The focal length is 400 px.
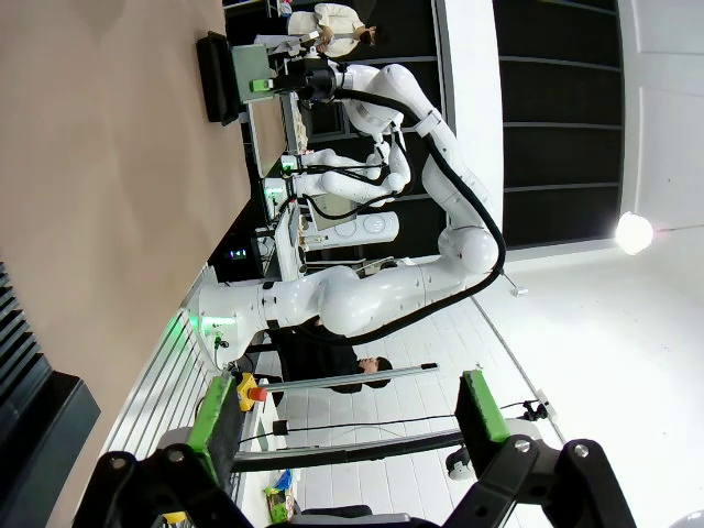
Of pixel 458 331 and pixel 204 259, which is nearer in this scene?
pixel 204 259

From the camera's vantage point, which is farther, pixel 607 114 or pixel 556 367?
pixel 607 114

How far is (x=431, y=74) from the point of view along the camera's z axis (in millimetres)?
4322

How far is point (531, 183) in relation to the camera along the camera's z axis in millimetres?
4878

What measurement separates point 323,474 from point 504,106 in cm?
449.0

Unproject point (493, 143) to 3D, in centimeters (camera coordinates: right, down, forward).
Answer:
(173.6, -154.6, 449.6)

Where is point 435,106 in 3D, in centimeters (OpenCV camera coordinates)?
(101.6, -198.9, 449.0)

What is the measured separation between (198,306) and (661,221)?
228.56 inches

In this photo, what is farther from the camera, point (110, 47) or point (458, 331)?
point (458, 331)

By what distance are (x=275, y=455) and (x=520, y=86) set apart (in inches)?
199.45

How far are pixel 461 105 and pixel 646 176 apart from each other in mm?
2940

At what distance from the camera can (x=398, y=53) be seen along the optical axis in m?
4.203

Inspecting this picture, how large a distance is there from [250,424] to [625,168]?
6.102 m

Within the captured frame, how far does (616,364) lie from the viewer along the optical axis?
3.099 metres

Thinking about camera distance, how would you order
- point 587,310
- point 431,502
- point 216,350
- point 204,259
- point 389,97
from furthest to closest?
point 587,310 → point 431,502 → point 216,350 → point 389,97 → point 204,259

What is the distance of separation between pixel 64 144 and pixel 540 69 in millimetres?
5391

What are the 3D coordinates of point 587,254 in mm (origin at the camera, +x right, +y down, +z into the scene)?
(3471, -226, 5136)

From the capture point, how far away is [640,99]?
4120 millimetres

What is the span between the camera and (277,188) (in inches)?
77.83

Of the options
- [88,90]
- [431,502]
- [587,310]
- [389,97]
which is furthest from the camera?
[587,310]

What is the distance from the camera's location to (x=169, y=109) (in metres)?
0.494

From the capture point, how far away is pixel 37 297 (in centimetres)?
22.0

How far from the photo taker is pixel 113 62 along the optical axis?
33.2 cm
